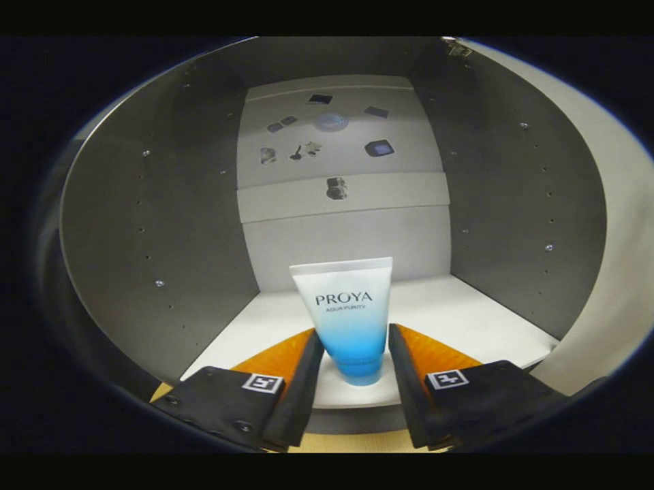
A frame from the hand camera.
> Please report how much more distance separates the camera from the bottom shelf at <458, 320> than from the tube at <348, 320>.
Approx. 98 millimeters
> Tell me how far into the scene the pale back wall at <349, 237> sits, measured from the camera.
Approx. 386 millimeters
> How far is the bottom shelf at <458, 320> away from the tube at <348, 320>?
Approx. 181 millimeters
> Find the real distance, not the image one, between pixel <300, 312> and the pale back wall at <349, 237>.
Approx. 167 millimeters
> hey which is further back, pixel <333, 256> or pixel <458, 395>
Pixel <333, 256>
